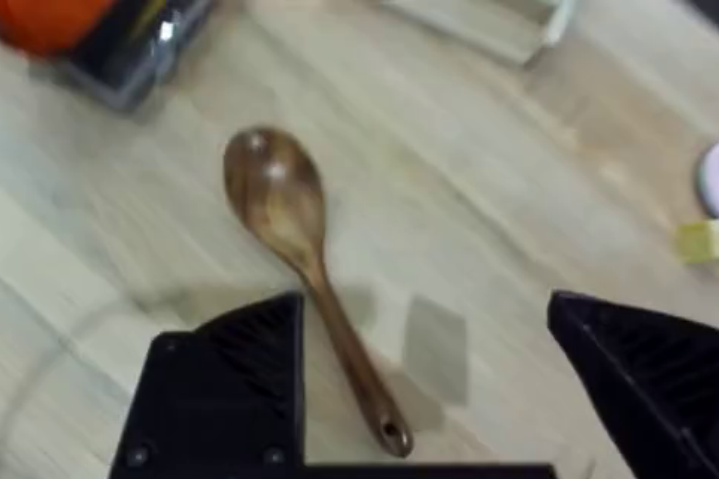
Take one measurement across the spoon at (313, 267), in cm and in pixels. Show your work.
Real size: about 25.4 cm
Edges: (245, 129), (407, 454)
Apparent size = sqrt((407 - 245)^2 + (454 - 129)^2) = 363 px
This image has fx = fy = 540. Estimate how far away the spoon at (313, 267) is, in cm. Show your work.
Distance from the camera = focal length * real size / apparent size = 540 * 25.4 / 363 = 37.8 cm
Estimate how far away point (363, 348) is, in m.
0.39
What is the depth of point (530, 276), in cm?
41.4
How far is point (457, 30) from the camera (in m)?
0.44
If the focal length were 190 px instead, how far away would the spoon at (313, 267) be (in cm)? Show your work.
Distance from the camera = focal length * real size / apparent size = 190 * 25.4 / 363 = 13.3 cm
